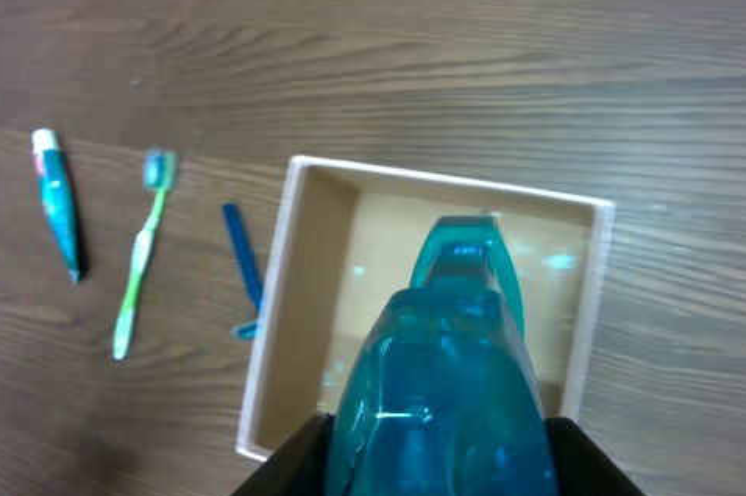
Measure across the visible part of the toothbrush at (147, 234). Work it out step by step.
Actual size ≈ 18.2 cm
Edge pixels: (127, 352), (163, 150)
Apparent size = √((163 - 127)² + (352 - 150)²) = 205 px
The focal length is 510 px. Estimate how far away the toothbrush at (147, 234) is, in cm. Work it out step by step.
Depth = focal length · actual size / apparent size = 510 · 18.2 / 205 = 45.3 cm
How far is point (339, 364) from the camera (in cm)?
40.4
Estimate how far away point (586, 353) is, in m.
0.348
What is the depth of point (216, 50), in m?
0.448
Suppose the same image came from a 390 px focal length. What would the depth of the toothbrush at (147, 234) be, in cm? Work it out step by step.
Depth = focal length · actual size / apparent size = 390 · 18.2 / 205 = 34.6 cm
